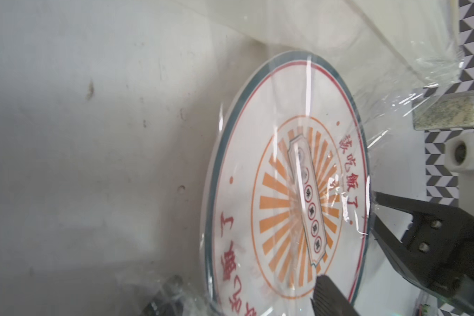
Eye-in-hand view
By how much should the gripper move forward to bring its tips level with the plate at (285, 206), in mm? Approximately 52 mm.
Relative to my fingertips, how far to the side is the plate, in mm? Right 39 mm.
